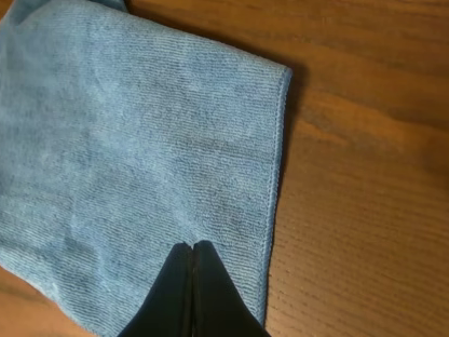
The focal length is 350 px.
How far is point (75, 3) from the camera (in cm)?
26.4
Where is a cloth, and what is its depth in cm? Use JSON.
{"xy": [110, 164], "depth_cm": 25.6}
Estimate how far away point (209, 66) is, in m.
0.220
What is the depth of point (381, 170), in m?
0.180
